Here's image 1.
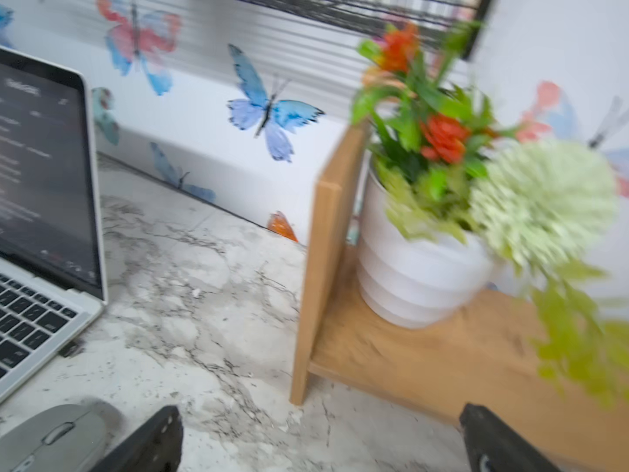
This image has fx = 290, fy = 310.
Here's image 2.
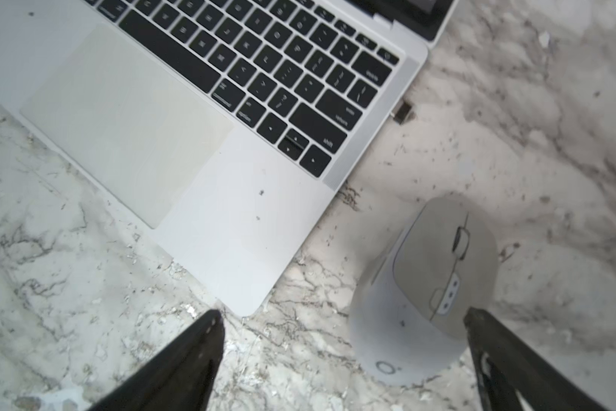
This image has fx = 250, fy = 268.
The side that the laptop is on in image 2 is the left.
